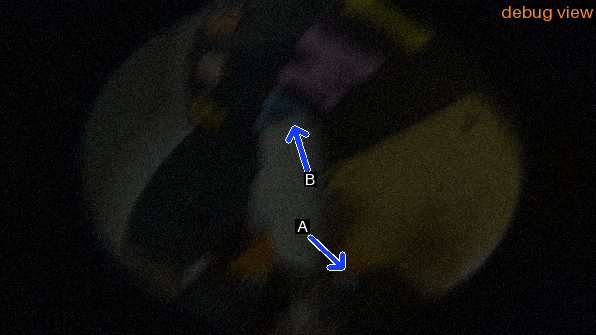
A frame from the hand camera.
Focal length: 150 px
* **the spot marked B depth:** 8.1 centimetres
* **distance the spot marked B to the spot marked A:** 10.4 centimetres
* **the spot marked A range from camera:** 7.7 centimetres
